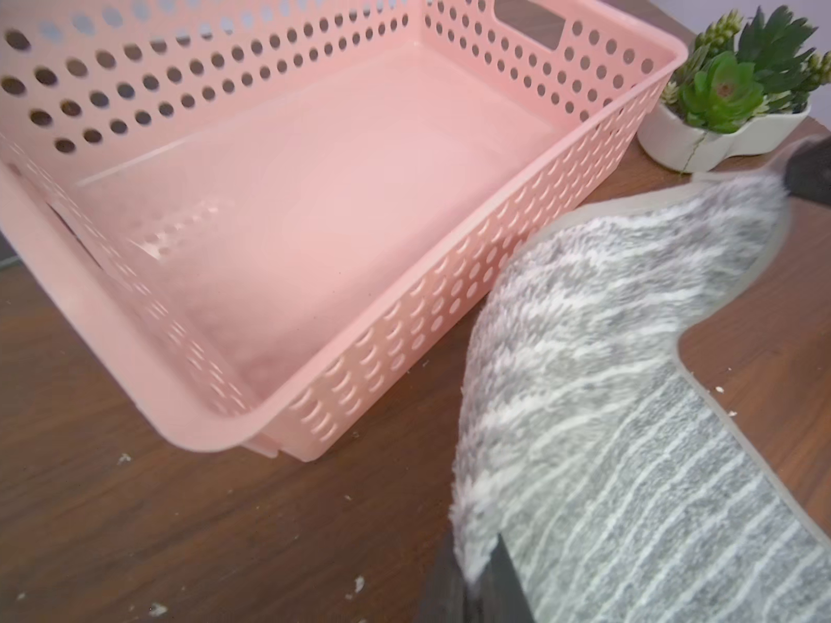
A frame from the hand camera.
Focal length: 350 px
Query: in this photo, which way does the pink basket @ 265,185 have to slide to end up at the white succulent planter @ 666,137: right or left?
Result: Right
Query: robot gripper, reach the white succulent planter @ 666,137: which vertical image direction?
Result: Up
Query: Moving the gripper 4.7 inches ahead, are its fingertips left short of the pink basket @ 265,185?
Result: Yep
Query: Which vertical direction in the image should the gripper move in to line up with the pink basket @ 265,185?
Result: Up
